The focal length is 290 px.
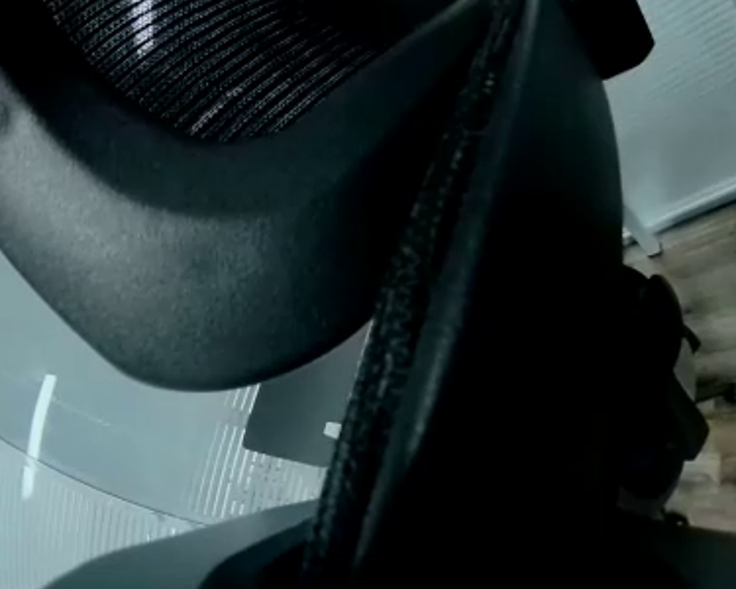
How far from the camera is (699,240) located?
651 millimetres

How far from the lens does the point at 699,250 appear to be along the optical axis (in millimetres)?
642

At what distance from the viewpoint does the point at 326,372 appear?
87.2 cm

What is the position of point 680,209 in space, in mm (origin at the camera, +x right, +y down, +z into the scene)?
(1093, -379, 718)

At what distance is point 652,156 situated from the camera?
0.661 m

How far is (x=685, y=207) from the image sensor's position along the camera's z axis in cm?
69.8

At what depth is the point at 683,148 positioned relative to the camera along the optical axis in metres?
0.587

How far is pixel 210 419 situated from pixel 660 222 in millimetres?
1658

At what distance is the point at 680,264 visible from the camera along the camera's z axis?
2.287ft

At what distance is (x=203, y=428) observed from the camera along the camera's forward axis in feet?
2.451

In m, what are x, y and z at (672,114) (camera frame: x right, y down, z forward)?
(0.832, -0.591, 0.544)

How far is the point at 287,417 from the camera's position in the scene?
774 mm

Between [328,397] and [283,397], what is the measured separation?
0.419 feet

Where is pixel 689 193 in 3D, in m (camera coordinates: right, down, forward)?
(1.079, -0.426, 0.663)

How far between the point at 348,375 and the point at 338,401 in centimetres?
8.5
